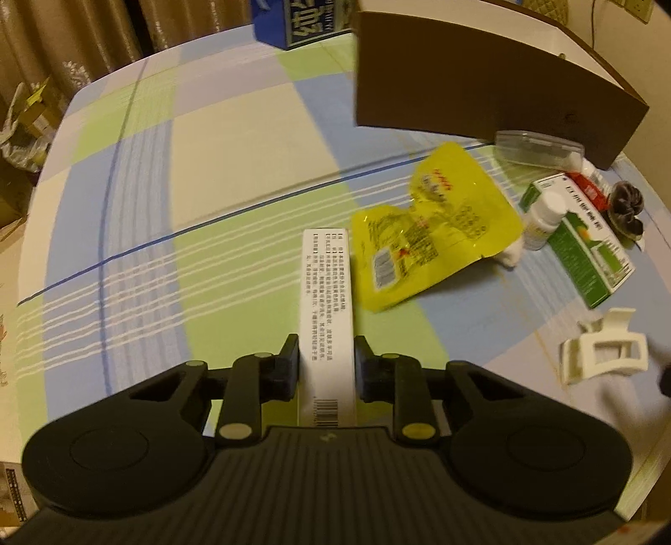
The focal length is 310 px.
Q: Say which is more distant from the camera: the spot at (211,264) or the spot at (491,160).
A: spot at (491,160)
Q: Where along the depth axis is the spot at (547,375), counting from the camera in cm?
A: 16.3
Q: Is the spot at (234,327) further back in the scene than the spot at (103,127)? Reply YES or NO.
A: NO
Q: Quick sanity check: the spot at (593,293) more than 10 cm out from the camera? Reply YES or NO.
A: YES
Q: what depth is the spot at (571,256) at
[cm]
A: 19.3
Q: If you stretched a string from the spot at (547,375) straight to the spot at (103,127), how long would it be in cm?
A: 53.5
